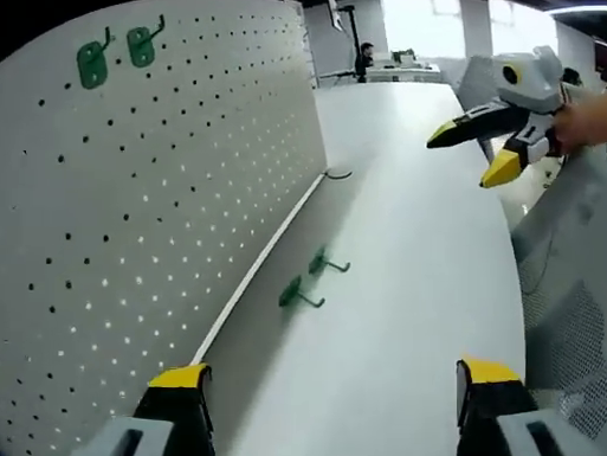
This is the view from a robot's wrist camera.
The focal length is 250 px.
From the lens, point column 279, row 188 is about 38.8 cm away.
Depth-wise, of point column 314, row 291 and point column 370, row 429, the nearer is point column 370, row 429.
Between point column 232, row 210 and point column 279, row 188, the distance is 10.8 cm.
